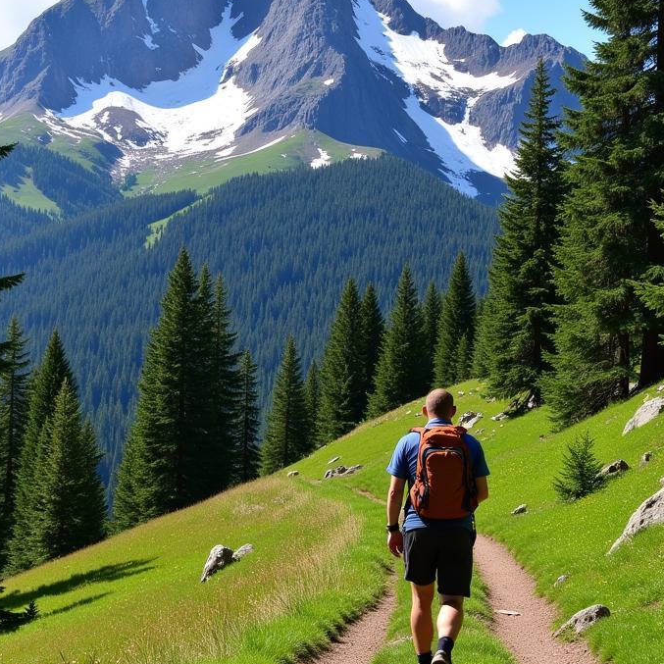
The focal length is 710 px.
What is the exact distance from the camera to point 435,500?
7814 millimetres

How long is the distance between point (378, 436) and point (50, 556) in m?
23.0

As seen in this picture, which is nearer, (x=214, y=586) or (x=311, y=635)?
(x=311, y=635)

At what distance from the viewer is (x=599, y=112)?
28.1 meters

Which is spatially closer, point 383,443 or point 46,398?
point 383,443

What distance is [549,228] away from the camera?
39.1 meters

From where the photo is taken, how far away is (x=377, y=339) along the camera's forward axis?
78378 millimetres

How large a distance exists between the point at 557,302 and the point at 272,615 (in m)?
31.5

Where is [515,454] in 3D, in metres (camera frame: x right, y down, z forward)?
(7.93, 5.26, 32.09)

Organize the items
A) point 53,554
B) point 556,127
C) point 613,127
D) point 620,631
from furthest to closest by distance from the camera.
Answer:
1. point 53,554
2. point 556,127
3. point 613,127
4. point 620,631

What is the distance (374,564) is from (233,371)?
160ft

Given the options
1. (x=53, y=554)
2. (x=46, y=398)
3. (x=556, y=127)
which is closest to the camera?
(x=556, y=127)

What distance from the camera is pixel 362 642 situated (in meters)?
11.4

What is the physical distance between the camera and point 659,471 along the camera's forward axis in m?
17.9

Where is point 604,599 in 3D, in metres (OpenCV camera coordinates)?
(4.38, 4.29, 12.21)

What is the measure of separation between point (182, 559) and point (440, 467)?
23079 mm

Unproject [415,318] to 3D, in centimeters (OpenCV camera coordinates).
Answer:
(837, -151, 7281)

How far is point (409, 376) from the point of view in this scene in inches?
2755

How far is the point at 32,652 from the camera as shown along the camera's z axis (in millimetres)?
17304

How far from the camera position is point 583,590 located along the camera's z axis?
1315 cm

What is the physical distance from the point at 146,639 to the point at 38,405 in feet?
163

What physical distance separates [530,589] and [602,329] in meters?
14.5

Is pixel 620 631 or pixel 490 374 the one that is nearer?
pixel 620 631
